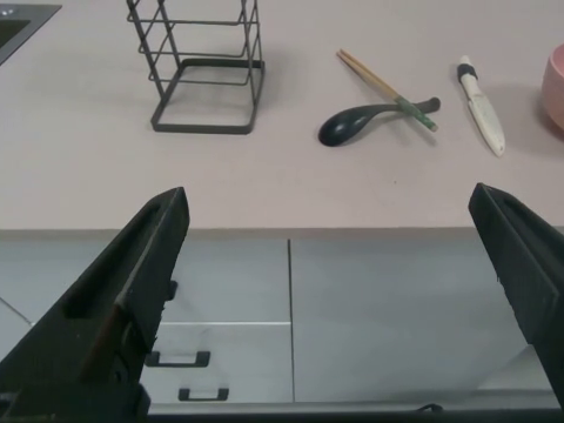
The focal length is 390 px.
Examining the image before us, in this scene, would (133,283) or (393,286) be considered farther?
(393,286)

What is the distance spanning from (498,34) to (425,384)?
706 mm

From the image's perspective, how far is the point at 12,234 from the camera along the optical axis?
1.135 ft

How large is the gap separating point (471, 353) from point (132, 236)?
71.3cm

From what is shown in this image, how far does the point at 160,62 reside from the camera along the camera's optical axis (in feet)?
1.72

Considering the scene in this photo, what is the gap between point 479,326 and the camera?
1.834 feet

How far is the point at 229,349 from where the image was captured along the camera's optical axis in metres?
0.61

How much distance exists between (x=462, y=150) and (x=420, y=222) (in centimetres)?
12.8

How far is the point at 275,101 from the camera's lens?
18.61 inches

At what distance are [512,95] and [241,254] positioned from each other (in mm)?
417

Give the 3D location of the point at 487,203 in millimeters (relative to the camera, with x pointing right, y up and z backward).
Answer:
(63, 2, -115)

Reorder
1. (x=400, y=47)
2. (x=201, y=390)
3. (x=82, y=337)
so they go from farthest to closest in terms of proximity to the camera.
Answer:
(x=201, y=390) > (x=400, y=47) > (x=82, y=337)

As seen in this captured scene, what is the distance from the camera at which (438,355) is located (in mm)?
657

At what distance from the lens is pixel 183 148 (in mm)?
412

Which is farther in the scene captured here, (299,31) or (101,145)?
(299,31)

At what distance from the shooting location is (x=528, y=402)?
937mm

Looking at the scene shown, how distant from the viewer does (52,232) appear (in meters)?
0.34

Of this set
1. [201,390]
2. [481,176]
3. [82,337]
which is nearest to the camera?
[82,337]

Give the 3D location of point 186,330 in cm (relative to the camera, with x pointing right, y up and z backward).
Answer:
(-13.6, -16.9, -54.6)

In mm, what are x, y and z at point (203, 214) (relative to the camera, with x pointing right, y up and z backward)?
(-71, -3, -350)

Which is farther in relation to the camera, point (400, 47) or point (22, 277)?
point (400, 47)

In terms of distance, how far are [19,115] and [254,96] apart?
0.882ft

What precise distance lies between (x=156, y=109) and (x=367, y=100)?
25.2cm
